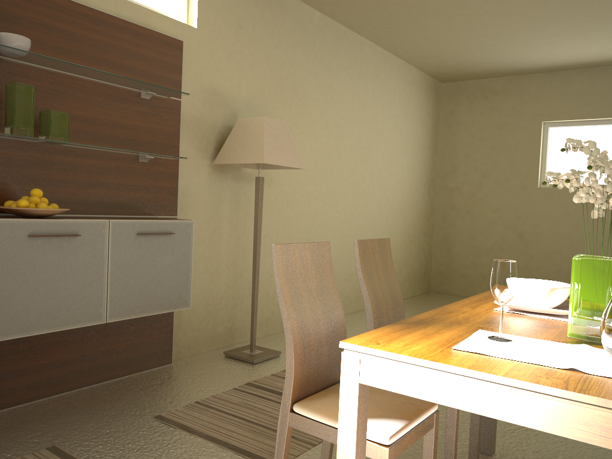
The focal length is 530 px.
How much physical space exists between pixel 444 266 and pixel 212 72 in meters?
4.79

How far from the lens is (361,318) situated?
18.4 feet

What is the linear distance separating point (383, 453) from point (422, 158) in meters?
5.94

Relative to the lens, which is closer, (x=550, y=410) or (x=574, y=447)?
(x=550, y=410)

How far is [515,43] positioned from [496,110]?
5.03 ft

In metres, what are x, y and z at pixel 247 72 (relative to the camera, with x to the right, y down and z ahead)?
(-0.47, -1.26, 4.25)

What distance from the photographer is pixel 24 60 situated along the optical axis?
270cm

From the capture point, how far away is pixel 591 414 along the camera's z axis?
1.10 m

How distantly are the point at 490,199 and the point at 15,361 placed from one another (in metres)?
6.02

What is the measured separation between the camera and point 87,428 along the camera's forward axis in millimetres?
2648

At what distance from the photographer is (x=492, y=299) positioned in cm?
230

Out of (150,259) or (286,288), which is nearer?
(286,288)

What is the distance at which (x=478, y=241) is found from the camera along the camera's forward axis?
7.26 m

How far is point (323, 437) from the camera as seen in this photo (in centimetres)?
175

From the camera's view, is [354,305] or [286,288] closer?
[286,288]

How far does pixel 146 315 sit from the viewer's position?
3.12 m

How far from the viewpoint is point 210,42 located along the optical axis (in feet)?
12.8

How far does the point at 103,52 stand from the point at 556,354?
2.92 metres

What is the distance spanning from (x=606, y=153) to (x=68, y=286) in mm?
2456

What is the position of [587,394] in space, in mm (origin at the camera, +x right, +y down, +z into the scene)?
(585, 344, 1102)

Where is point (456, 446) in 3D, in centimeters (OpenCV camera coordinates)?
(60, 87, 211)

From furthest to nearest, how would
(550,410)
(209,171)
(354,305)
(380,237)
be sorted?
(380,237) > (354,305) > (209,171) > (550,410)

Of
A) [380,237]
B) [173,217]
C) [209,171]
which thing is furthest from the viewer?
[380,237]
